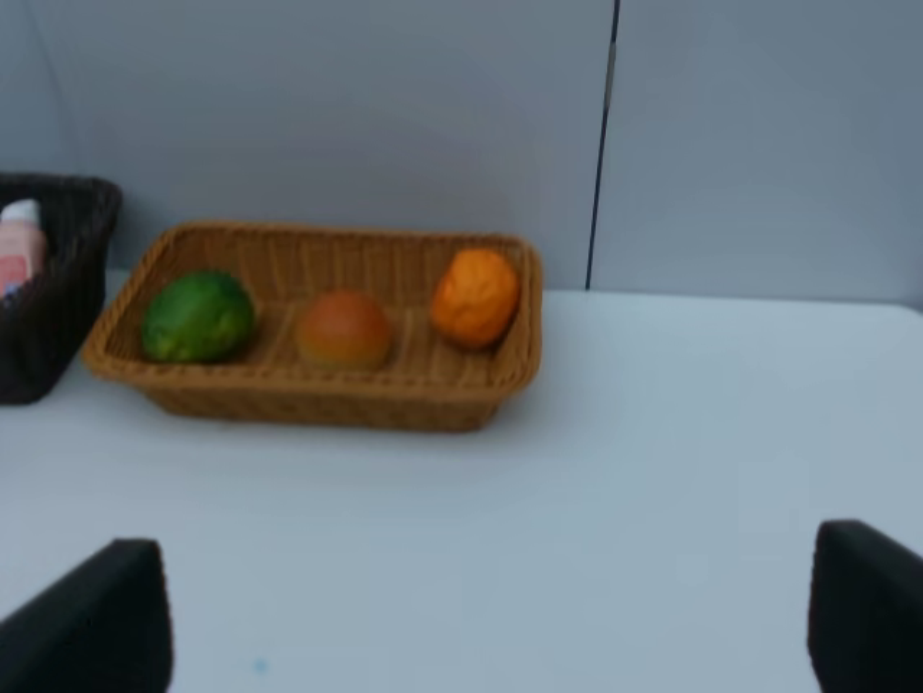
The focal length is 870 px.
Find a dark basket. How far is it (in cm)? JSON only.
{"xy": [49, 316], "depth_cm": 60.7}
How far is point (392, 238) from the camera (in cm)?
69.2
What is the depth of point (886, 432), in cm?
61.0
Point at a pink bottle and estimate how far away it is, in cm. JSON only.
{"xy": [23, 246], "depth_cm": 65.8}
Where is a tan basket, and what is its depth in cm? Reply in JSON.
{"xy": [434, 386], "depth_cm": 54.5}
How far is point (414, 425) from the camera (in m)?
0.595
